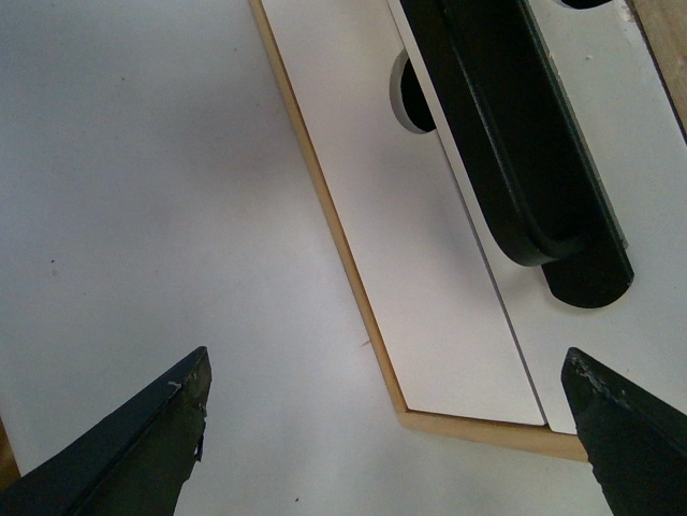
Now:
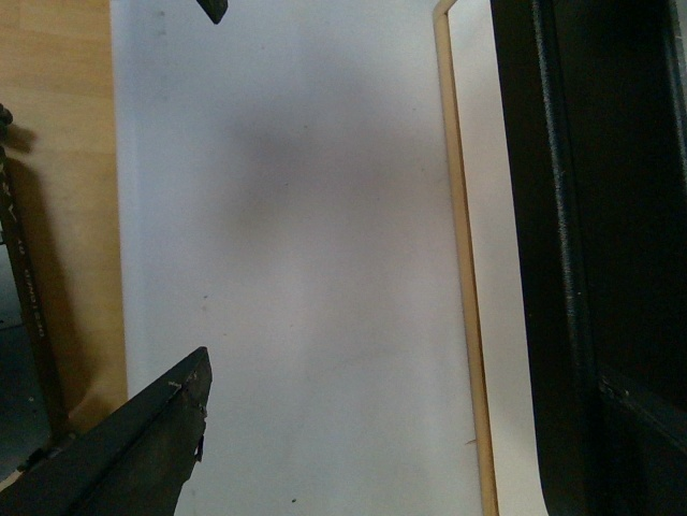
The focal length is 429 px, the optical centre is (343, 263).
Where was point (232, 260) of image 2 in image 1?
[74, 220]
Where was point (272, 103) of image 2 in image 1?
[80, 59]
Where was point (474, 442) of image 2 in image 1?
[369, 342]
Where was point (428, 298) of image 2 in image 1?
[292, 221]
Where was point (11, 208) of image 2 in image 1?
out of view
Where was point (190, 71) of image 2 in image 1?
out of view
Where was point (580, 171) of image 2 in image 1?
moved
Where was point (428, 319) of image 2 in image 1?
[297, 241]
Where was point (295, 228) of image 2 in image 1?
[137, 178]
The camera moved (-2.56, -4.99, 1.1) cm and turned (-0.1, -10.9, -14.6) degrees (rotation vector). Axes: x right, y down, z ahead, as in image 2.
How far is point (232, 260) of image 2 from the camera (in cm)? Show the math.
Match in image 1: (74, 220)
Lens distortion: small
Without the rotation = (74, 220) rotated by (0.1, 10.9, 14.6) degrees = (193, 172)
Shift in y = 172 - 260 = -88 px
Pixels from centre = 172 - 263 = -91 px
Depth = (focal length × move down - pixels from centre × move ahead) / shift = (429 × (-4.99) - (-91) × 1.1) / (-88) = (-2140.71 - (-100.1)) / (-88) = -2040.61 / (-88) = 23.2 cm
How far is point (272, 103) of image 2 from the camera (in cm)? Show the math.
Match in image 1: (80, 59)
Lens distortion: small
Without the rotation = (80, 59) rotated by (0.1, 10.9, 14.6) degrees = (234, 29)
Shift in y = 29 - 103 = -74 px
Pixels from centre = 29 - 263 = -234 px
Depth = (focal length × move down - pixels from centre × move ahead) / shift = (429 × (-4.99) - (-234) × 1.1) / (-74) = (-2140.71 - (-257.4)) / (-74) = -1883.31 / (-74) = 25.5 cm
